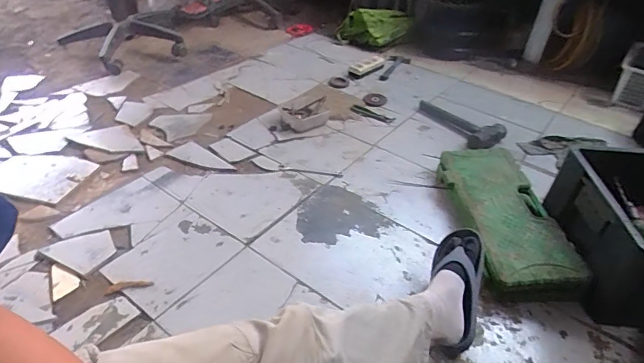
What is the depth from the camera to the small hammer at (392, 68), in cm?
185.7
